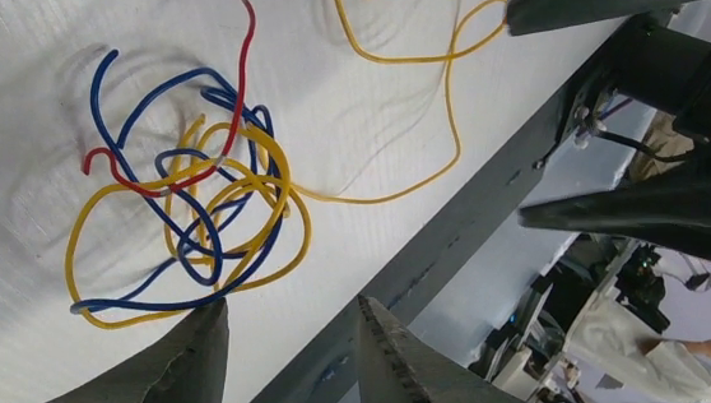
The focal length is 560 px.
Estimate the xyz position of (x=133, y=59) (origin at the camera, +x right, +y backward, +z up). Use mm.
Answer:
(-56, -136, 36)

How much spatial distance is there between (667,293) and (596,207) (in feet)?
12.695

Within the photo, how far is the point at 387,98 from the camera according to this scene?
0.803 ft

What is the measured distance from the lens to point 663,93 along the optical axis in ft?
1.625

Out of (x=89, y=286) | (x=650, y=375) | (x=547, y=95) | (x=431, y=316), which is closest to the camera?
(x=89, y=286)

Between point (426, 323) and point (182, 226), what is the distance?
373 mm

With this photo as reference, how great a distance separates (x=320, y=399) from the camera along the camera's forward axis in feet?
1.304

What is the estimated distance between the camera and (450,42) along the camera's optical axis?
0.860 feet

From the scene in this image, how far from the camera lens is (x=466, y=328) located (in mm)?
689

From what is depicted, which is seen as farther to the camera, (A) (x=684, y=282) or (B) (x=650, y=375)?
(A) (x=684, y=282)

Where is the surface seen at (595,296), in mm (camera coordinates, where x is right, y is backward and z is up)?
(1270, -3043, -510)

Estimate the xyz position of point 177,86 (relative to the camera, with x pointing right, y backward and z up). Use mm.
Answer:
(-49, -152, 32)

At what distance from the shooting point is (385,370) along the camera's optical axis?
9.6cm

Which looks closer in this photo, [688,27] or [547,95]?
[547,95]

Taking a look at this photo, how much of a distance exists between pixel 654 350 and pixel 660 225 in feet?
10.569

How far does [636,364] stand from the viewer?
2.946 metres

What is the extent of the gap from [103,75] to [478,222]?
1.220 ft

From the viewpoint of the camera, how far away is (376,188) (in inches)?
11.09

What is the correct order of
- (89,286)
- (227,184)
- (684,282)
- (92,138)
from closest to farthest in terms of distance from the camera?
(92,138)
(89,286)
(227,184)
(684,282)

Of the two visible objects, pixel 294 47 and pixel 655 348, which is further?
pixel 655 348

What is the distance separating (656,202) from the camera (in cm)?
13.8

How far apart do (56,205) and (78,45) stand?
0.043 metres

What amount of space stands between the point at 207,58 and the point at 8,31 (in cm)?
5.5
